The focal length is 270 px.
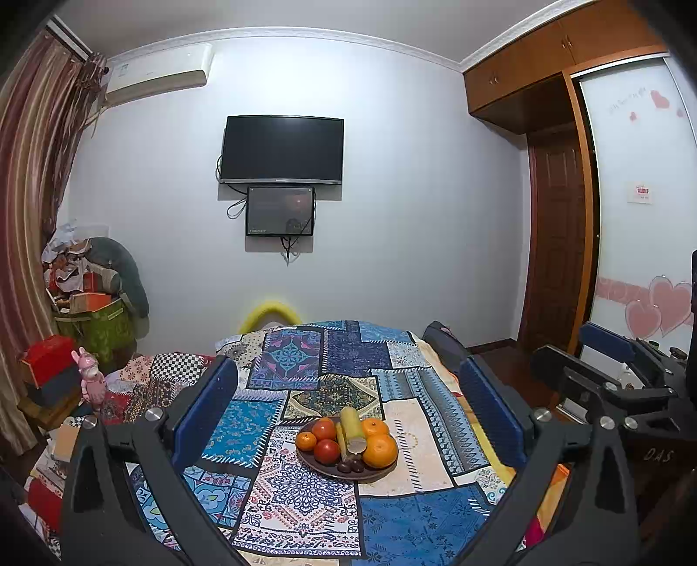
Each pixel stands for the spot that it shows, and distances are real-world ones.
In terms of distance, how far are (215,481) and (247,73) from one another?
2049mm

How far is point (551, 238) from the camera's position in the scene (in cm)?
177.7

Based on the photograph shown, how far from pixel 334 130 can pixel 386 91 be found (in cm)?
56.2

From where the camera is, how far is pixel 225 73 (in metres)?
1.260

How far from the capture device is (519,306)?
2.164 meters

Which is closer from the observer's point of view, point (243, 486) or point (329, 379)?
point (243, 486)

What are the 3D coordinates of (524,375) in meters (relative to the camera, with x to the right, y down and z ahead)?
(1.386, 0.755, 1.704)

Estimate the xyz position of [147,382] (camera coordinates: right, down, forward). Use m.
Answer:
(-0.807, 0.406, 0.789)

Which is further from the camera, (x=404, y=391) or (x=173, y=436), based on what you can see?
(x=404, y=391)

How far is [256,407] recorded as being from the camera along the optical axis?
58.8 cm

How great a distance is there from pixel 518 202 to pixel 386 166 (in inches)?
52.43

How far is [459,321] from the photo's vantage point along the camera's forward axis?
203.7 centimetres

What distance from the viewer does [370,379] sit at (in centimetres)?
71.2

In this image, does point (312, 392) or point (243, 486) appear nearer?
point (243, 486)

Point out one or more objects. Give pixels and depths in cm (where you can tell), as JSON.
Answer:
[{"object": "patchwork cloth", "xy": [305, 383], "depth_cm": 69.0}, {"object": "TV", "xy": [282, 149], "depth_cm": 141.1}, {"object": "green bag", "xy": [96, 322]}, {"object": "pink figurine", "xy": [90, 375]}, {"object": "yellow-green stalk", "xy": [351, 425], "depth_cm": 43.4}, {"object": "brown plate", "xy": [320, 469], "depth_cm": 36.8}]

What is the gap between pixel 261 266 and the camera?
1567 mm

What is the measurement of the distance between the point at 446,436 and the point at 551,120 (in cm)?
237.9

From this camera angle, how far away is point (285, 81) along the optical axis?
1382 mm
